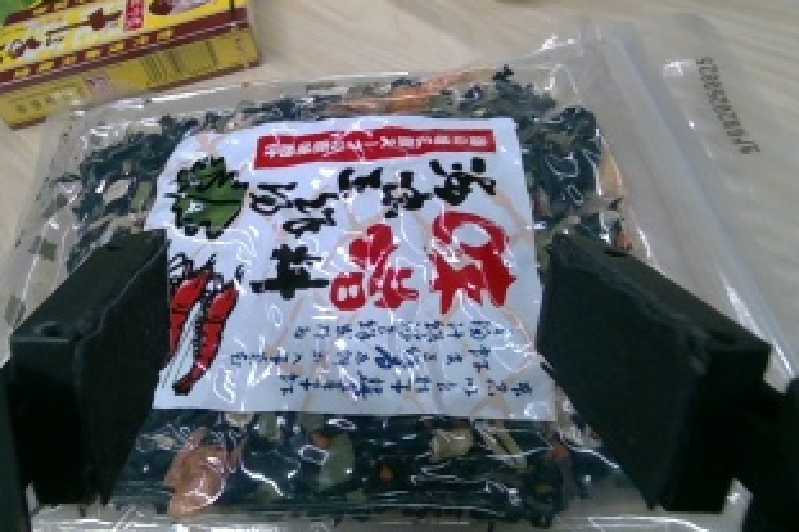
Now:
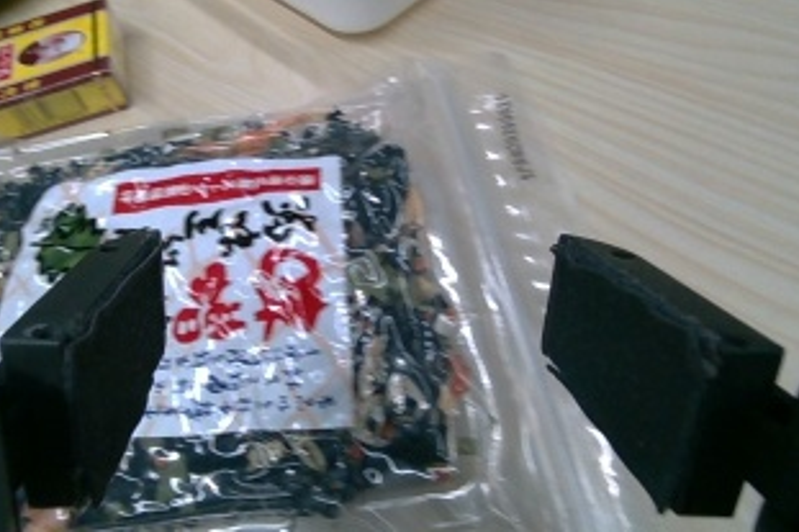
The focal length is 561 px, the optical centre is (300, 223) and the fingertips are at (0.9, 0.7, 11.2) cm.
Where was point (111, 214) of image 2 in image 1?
[254, 168]
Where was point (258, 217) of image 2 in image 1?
[425, 178]
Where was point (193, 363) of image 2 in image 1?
[358, 333]
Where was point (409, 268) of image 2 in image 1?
[612, 243]
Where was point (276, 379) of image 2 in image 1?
[459, 357]
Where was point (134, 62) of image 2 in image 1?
[265, 20]
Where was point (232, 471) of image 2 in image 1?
[411, 460]
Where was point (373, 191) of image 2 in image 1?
[558, 156]
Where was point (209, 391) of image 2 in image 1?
[378, 366]
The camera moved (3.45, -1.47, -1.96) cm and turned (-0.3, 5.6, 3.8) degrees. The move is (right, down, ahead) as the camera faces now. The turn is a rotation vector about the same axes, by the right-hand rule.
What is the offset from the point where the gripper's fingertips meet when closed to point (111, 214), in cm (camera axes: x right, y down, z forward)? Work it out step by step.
In image 1: (254, 168)
Lens distortion: small
With the camera's turn undone = (254, 168) rotated by (0.3, -5.6, -3.8) degrees = (194, 169)
Disparity in x = 194 - 111 = 83 px
Pixels from centre = 194 - 300 = -106 px
Depth = (focal length * move right - pixels from centre * move ahead) / disparity = (561 * 3.45 - (-106) * (-1.96)) / 83 = (1935.45 - 207.76) / 83 = 1727.69 / 83 = 20.8 cm
Right of the camera = (x - centre x) * depth / focal length = (111 - 300) * 20.8 / 561 = -7.0 cm
Down from the camera = (y - centre y) * depth / focal length = (214 - 223) * 20.8 / 561 = -0.3 cm
From the fingertips = (right, down, depth) - fingertips = (-7.0, -0.3, 20.8) - (0.9, 0.7, 11.2) = (-7.9, -1.0, 9.6) cm
Is that point where the fingertips would close? no
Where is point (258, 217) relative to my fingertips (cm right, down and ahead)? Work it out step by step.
In image 1: (425, 178)
Lens distortion: small
With the camera's turn undone = (425, 178) rotated by (0.3, -5.6, -3.8) degrees = (365, 170)
Disparity in x = 365 - 258 = 107 px
Pixels from centre = 365 - 300 = 65 px
Depth = (focal length * move right - pixels from centre * move ahead) / disparity = (561 * 3.45 - 65 * (-1.96)) / 107 = (1935.45 - (-127.4)) / 107 = 2062.85 / 107 = 19.3 cm
Right of the camera = (x - centre x) * depth / focal length = (258 - 300) * 19.3 / 561 = -1.4 cm
Down from the camera = (y - centre y) * depth / focal length = (217 - 223) * 19.3 / 561 = -0.2 cm
From the fingertips = (right, down, depth) - fingertips = (-1.4, -0.2, 19.3) - (0.9, 0.7, 11.2) = (-2.3, -0.9, 8.1) cm
Is that point where the fingertips would close? no
